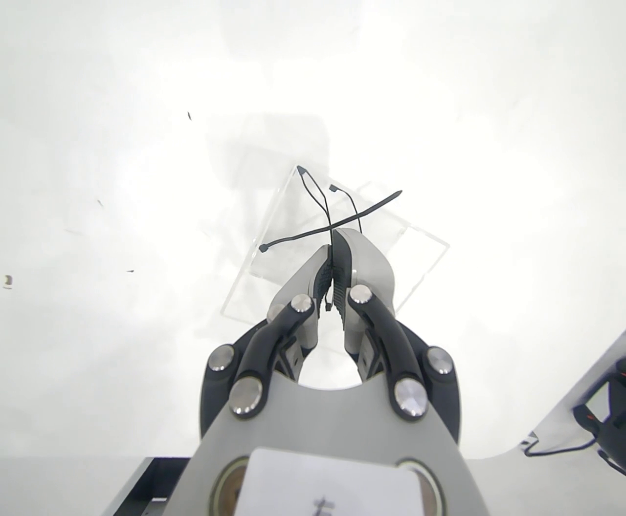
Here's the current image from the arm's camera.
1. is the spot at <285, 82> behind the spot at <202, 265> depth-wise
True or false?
false
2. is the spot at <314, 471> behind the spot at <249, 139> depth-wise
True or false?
false
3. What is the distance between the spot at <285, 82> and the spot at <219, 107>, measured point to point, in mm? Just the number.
37
